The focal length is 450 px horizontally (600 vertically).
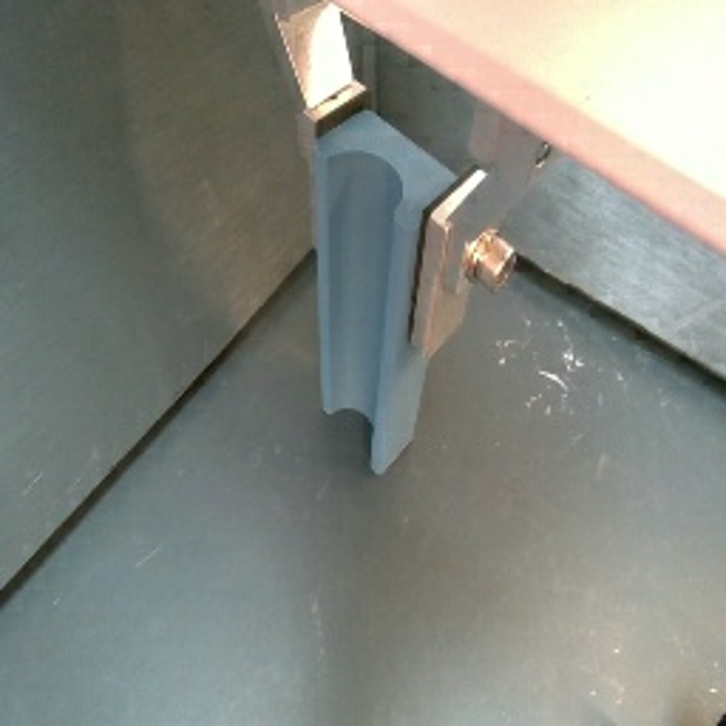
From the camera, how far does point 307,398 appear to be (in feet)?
0.671

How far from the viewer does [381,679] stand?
0.503 ft

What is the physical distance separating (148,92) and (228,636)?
167 mm

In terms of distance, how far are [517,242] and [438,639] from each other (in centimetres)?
16.1

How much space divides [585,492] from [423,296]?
12.1cm

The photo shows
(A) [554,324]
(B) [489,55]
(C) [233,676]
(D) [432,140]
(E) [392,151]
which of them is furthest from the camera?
(D) [432,140]

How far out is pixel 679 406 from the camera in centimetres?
21.2

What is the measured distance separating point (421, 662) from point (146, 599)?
0.101 m

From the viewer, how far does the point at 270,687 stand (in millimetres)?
151

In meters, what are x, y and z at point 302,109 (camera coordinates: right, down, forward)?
(-0.015, -0.056, 0.129)

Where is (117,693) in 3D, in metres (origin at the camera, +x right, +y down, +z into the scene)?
(-0.079, 0.082, 0.147)

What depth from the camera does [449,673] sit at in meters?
0.155

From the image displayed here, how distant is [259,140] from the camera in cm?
21.9

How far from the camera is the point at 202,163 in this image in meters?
0.200

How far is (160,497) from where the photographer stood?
0.589 feet

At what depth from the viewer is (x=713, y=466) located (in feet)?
0.650

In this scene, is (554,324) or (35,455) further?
(554,324)

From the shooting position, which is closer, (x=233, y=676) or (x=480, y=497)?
(x=233, y=676)

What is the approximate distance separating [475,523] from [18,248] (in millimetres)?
188

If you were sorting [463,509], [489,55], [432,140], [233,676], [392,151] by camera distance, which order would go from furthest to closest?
[432,140]
[463,509]
[233,676]
[392,151]
[489,55]

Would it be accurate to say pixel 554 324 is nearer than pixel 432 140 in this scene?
Yes

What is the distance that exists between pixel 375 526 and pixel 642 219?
0.572 feet

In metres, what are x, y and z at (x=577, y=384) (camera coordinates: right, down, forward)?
(0.108, 0.007, 0.216)
